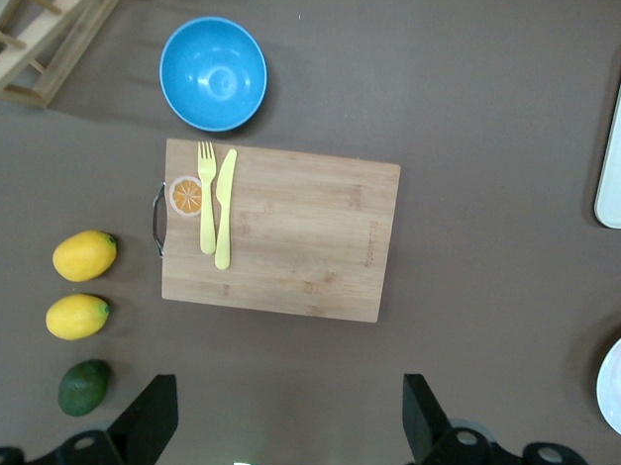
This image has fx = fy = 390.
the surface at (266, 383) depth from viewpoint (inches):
24.0
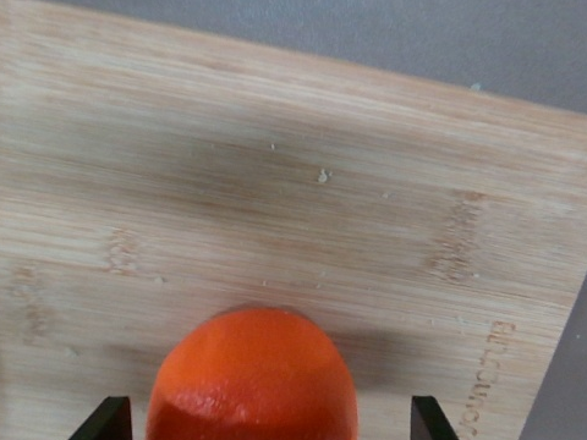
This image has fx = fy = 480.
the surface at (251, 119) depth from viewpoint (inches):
6.4
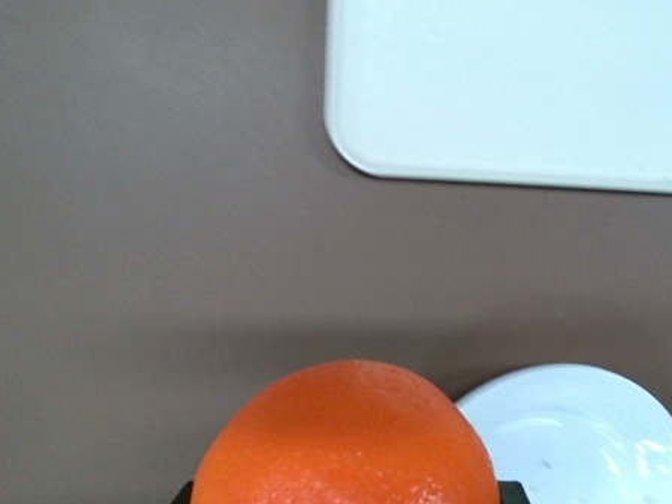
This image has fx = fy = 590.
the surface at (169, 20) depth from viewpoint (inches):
13.6
